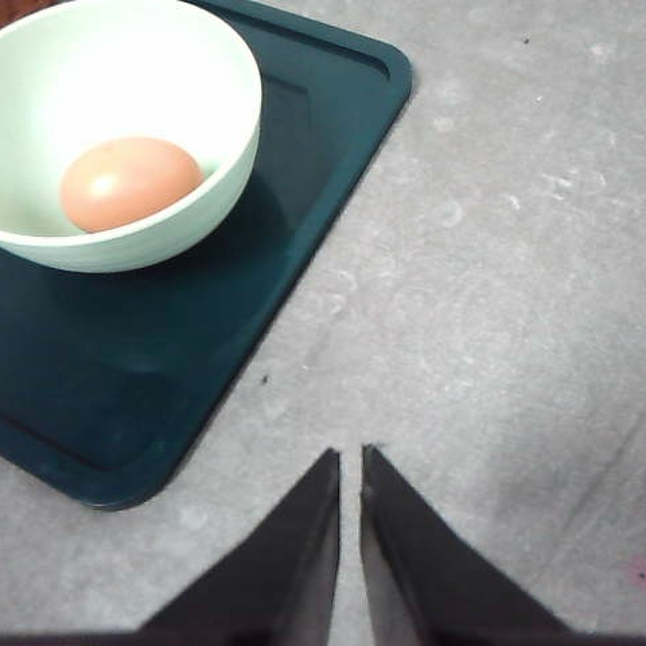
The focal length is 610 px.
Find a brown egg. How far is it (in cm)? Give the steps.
Position in the image: (129, 182)
Endpoints: (61, 206), (188, 152)
Size in the image = sqrt((188 - 61)^2 + (206 - 152)^2) = 138 px
Real size: about 5.8 cm
Depth = focal length * real size / size in the image = 610 * 5.8 / 138 = 25.6 cm
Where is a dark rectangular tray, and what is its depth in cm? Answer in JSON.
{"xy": [111, 390], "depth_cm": 24.9}
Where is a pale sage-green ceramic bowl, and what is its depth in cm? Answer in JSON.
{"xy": [97, 128], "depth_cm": 29.0}
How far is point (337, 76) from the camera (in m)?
0.325
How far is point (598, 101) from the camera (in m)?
0.318
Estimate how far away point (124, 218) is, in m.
0.253
